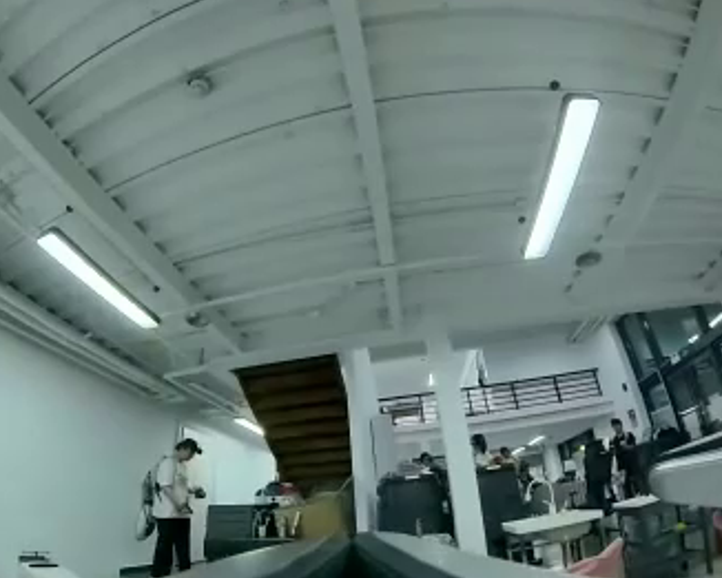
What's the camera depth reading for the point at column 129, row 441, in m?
3.25 m
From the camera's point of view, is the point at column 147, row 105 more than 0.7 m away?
yes
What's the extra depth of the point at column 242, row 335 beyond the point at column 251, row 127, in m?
1.73 m
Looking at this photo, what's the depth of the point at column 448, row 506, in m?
2.65 m
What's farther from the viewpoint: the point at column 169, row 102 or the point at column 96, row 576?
the point at column 96, row 576
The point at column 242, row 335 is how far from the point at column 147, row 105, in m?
2.48 m
